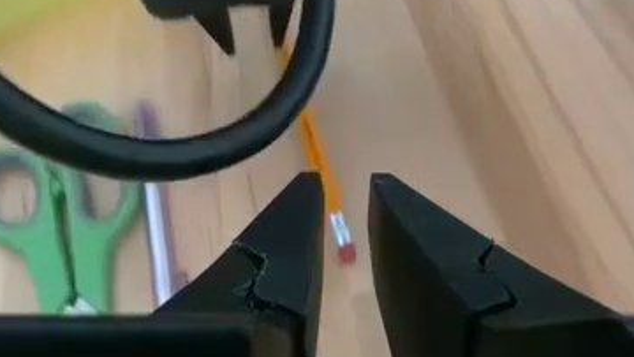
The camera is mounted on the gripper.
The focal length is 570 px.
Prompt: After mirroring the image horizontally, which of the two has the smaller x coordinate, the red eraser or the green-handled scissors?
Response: The red eraser

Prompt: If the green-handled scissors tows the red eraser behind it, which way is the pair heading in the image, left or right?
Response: Left

